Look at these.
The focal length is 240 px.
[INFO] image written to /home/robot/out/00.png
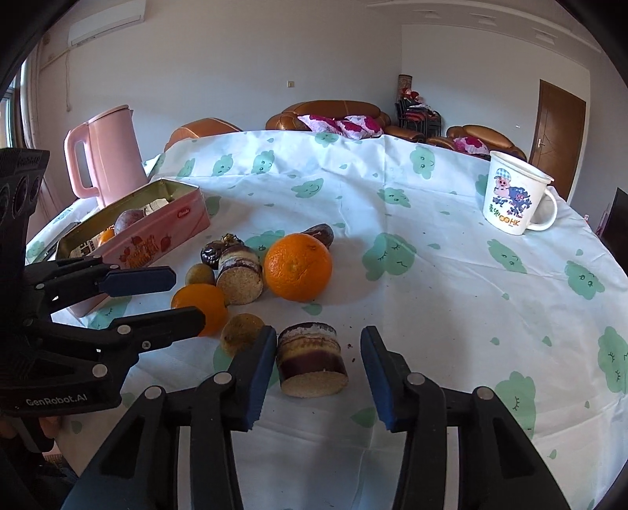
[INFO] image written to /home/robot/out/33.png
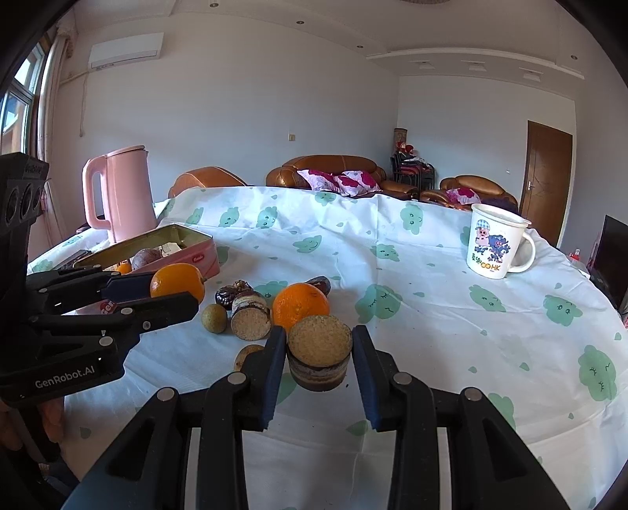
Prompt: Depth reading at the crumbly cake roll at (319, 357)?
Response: Roughly 0.11 m.

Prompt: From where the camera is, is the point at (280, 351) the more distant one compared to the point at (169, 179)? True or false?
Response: false

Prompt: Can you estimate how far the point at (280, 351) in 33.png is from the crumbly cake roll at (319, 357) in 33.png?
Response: My estimate is 0.02 m.

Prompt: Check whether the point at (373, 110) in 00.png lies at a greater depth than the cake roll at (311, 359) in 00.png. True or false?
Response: true

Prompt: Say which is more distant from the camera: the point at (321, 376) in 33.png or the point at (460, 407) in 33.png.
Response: Farther: the point at (321, 376) in 33.png

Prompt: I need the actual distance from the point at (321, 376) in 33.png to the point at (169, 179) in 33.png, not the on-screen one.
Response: Estimated: 2.61 m.

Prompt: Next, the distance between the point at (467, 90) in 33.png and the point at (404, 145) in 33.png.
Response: Looks like 1.74 m.

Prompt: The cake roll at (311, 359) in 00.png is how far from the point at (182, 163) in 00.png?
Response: Somewhere around 0.53 m.

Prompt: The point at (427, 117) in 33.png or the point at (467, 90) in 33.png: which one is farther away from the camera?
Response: The farther one is the point at (427, 117) in 33.png.

